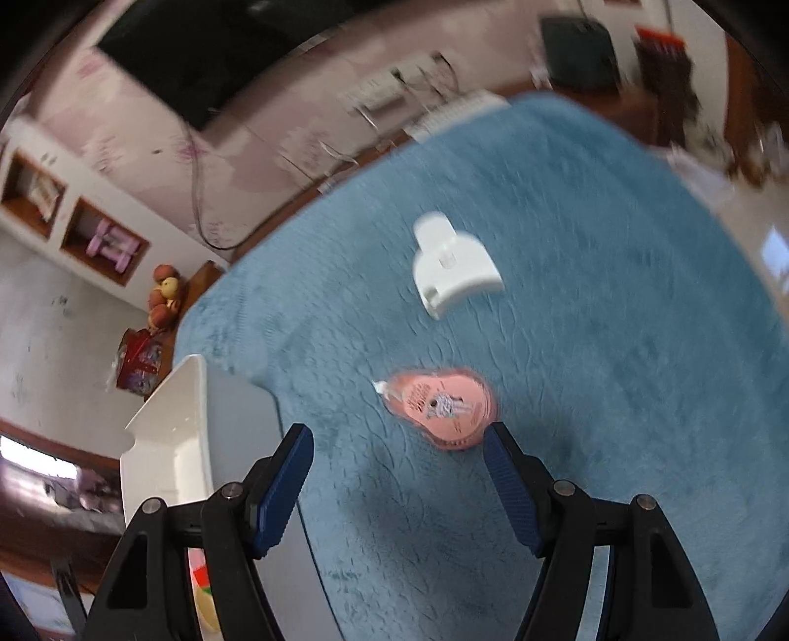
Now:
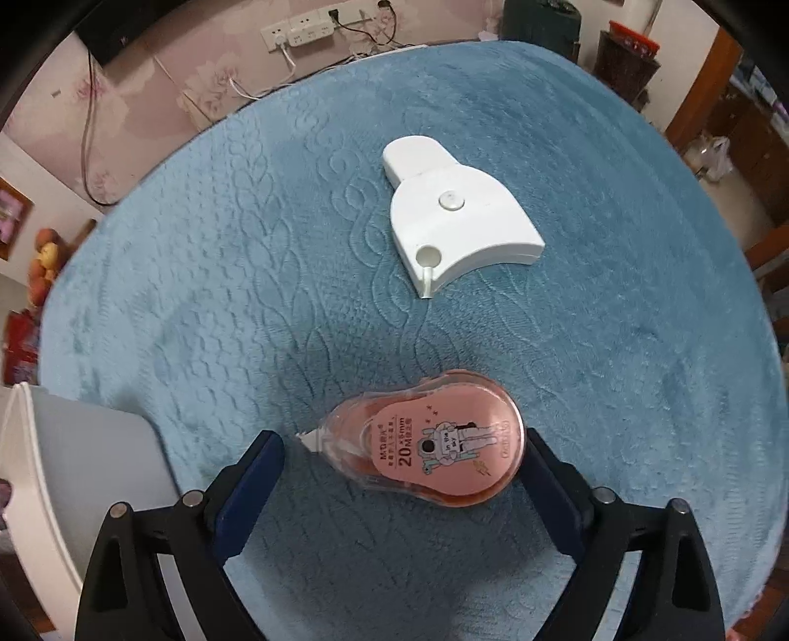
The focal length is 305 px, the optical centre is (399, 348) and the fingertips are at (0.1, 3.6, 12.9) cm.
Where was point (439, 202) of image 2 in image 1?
[441, 262]
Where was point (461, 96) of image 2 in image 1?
[475, 171]
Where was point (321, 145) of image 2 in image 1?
[383, 223]
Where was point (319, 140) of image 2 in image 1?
[382, 219]
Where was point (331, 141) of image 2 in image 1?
[389, 219]
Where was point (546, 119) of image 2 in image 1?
[534, 176]
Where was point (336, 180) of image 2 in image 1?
[392, 248]
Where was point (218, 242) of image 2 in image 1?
[323, 288]
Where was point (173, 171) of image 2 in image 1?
[288, 237]
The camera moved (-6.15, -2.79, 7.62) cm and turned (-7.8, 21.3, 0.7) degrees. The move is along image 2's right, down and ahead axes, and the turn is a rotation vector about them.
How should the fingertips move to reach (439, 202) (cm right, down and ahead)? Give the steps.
Same point in image 1: (441, 262)
Lens distortion: small
With the camera's turn undone = (441, 262) rotated by (7.8, -21.3, -0.7) degrees = (324, 213)
Parallax in x = 324 − 439 = -115 px
Pixels from centre = 324 − 399 = -75 px
Depth = (focal length × move right − pixels from centre × move ahead) / parallax = (305 × (-6.15) − (-75) × 7.62) / (-115) = (-1875.75 − (-571.5)) / (-115) = -1304.25 / (-115) = 11.3 cm
Right of the camera ≈ 1.7 cm
Down from the camera ≈ -5.9 cm
Offset = (right, down, depth) − fingertips = (1.7, -5.9, 11.3) − (0.1, 3.6, 12.9) = (1.6, -9.5, -1.6) cm
Would the fingertips close on that exact spot? no
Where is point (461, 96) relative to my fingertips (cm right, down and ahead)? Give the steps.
Same point in image 1: (475, 171)
Lens distortion: large, but it has little effect on this depth
With the camera's turn undone = (475, 171) rotated by (7.8, -21.3, -0.7) degrees = (359, 115)
Parallax in x = 359 − 461 = -102 px
Pixels from centre = 359 − 399 = -40 px
Depth = (focal length × move right − pixels from centre × move ahead) / parallax = (305 × (-6.15) − (-40) × 7.62) / (-102) = (-1875.75 − (-304.8)) / (-102) = -1570.95 / (-102) = 15.4 cm
Right of the camera ≈ 4.4 cm
Down from the camera ≈ -17.6 cm
Offset = (right, down, depth) − fingertips = (4.4, -17.6, 15.4) − (0.1, 3.6, 12.9) = (4.3, -21.2, 2.5) cm
Would the fingertips close on that exact spot? no
